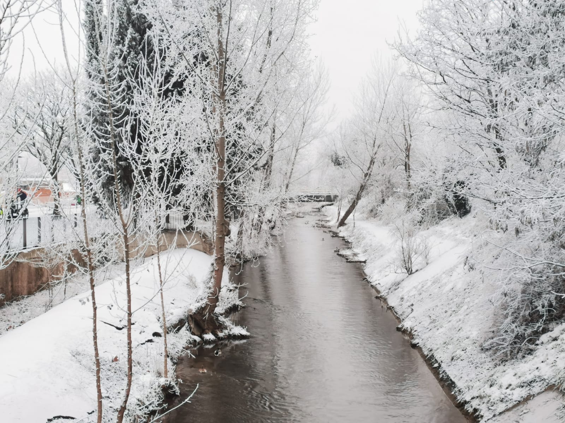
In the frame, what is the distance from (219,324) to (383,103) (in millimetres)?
21418

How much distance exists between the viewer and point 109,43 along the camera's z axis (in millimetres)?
4207

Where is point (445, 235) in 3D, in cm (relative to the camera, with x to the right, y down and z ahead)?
(671, 101, 1747)

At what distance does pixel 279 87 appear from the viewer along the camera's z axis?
13.1 meters

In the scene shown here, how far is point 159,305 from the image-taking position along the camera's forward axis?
11.1m

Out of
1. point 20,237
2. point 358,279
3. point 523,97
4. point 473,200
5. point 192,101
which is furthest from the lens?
point 358,279

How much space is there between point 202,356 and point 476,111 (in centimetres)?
798

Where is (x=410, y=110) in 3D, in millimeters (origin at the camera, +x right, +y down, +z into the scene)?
(7755, -6108, 25703)

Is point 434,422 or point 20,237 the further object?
point 20,237

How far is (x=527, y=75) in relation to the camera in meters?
6.20

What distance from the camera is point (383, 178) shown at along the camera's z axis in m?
30.1

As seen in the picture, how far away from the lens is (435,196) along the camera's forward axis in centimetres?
1778

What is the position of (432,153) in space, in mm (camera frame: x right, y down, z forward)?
(7586, -2940, 21469)

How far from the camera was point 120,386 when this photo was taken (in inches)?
300

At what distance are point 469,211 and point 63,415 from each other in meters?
18.0

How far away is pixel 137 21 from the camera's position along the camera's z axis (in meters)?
16.1

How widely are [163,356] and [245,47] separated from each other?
357 inches

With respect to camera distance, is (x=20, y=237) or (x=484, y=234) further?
(x=20, y=237)

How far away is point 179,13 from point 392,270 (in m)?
11.9

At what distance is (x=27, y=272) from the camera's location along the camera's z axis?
44.6 feet

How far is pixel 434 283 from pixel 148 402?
8983 mm

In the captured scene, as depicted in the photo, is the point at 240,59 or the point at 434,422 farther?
the point at 240,59

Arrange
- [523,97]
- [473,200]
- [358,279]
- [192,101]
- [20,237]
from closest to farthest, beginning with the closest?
[523,97] < [473,200] < [192,101] < [20,237] < [358,279]
